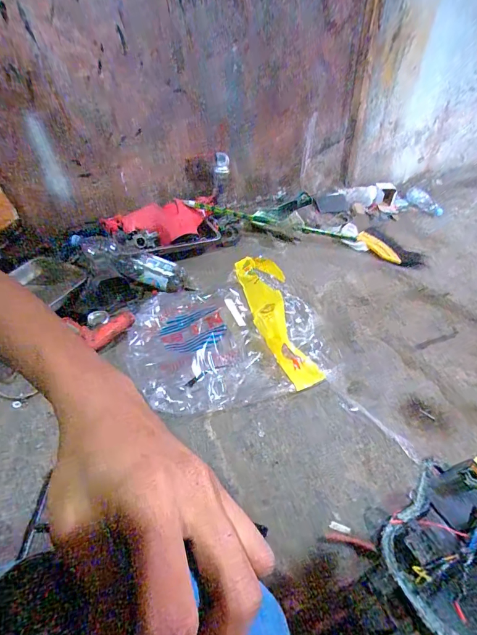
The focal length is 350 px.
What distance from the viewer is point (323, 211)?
5.436 ft

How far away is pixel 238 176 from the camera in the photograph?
141.5 cm

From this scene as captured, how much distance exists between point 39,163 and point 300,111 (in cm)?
95.0

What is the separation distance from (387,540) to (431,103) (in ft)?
6.43

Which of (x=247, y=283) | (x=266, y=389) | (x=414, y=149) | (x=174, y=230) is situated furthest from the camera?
(x=414, y=149)

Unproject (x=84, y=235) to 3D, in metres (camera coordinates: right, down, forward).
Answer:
(-0.459, -0.243, 1.028)

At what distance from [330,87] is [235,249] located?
727mm

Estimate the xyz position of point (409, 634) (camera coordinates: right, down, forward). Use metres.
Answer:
(0.146, 0.270, 0.294)

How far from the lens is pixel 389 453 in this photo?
2.323ft

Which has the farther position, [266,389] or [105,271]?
[105,271]

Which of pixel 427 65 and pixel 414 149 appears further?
pixel 414 149

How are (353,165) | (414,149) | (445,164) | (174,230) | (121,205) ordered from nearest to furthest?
(174,230), (121,205), (353,165), (414,149), (445,164)

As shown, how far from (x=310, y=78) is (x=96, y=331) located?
1152mm

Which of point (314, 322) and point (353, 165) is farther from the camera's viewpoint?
point (353, 165)

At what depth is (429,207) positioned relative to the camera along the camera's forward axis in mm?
1689

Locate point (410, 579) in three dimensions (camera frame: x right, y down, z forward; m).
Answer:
(0.138, 0.211, 0.278)

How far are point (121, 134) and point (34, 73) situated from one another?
310 millimetres

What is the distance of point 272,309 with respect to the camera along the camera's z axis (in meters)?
0.91

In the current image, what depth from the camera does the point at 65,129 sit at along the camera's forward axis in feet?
3.15

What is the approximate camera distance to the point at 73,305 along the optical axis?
35.60 inches

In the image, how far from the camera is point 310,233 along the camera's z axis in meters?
1.30

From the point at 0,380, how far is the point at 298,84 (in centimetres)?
132.2

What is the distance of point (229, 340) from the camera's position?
0.89 m
